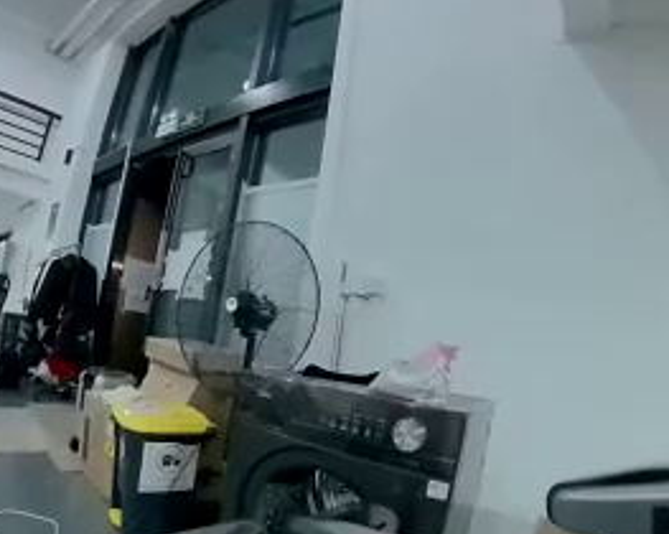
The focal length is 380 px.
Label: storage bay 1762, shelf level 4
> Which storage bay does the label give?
The label gives storage bay 1762.
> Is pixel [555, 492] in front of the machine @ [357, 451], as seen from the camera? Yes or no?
Yes.
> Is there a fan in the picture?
Yes, there is.
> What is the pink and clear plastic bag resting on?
The plastic bag is on top of the washing machine.
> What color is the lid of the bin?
The lid of the bin is yellow.
